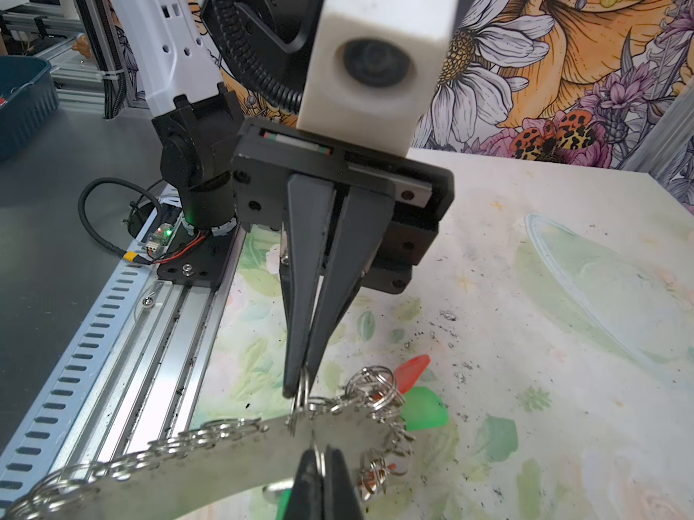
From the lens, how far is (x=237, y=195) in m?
0.159

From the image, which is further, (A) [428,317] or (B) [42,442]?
(A) [428,317]

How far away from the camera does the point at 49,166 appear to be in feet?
1.542

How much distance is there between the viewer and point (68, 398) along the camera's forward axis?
267mm

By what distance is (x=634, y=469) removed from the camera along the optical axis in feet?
0.990

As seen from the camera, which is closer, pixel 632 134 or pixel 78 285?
pixel 78 285

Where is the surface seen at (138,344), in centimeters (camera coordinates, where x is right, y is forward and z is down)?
(-20.0, 30.8, 7.6)

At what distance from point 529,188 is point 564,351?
0.311 m

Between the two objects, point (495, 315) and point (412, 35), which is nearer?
point (412, 35)

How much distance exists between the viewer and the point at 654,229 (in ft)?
1.857

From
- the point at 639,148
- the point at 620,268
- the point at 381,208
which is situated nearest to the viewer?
the point at 381,208

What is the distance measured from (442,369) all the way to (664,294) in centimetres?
33.9

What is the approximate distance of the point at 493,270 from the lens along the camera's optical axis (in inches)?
17.69

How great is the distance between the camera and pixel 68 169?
47.1 centimetres

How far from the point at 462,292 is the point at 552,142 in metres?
0.470

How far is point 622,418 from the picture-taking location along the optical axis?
0.332 metres

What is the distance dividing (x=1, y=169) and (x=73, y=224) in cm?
17.7

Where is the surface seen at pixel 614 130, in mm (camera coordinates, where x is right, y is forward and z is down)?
(504, 699, -228)

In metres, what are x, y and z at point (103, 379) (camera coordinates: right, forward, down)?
(-0.216, 0.282, 0.099)

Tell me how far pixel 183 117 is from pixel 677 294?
2.009 feet

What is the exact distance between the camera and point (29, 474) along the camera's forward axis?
0.745 ft

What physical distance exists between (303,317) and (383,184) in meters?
0.064

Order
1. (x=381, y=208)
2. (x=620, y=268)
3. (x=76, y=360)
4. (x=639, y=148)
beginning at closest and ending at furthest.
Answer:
(x=381, y=208) → (x=76, y=360) → (x=620, y=268) → (x=639, y=148)
